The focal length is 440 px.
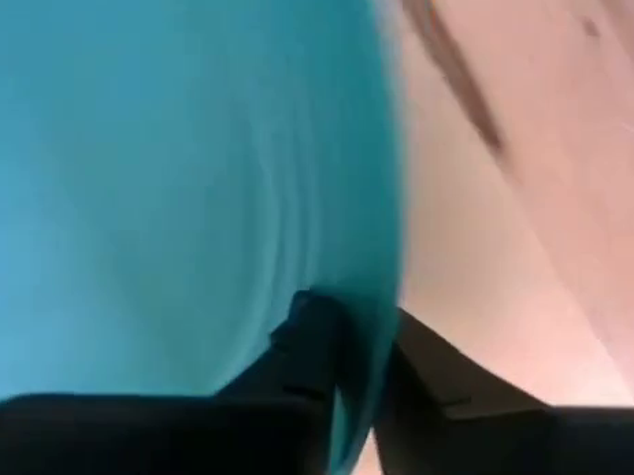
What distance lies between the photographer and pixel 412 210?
0.351 feet

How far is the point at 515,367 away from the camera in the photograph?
112mm

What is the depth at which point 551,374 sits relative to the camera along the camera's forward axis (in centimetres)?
11.0

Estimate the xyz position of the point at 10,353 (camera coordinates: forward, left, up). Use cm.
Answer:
(13.2, 9.6, -3.6)

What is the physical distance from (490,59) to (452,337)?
0.216 ft

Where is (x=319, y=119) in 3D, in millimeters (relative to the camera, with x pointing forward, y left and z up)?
(103, -1, 27)

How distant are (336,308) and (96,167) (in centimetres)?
7.2

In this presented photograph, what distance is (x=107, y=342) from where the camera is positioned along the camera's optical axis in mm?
125

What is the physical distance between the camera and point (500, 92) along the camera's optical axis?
0.321 ft

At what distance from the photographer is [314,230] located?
0.357 feet

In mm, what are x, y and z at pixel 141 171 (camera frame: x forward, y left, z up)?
(112, 45, 17)

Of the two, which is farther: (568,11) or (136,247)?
(136,247)

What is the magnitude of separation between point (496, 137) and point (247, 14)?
0.062 m

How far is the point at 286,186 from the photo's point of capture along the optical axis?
10.7 centimetres

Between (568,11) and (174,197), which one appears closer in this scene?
(568,11)

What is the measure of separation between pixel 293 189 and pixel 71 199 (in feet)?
0.201

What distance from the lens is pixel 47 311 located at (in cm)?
12.7

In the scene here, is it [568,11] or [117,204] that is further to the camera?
[117,204]

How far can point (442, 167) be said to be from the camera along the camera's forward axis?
4.09 inches

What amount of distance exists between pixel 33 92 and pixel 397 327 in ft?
0.352

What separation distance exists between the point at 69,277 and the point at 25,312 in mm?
21
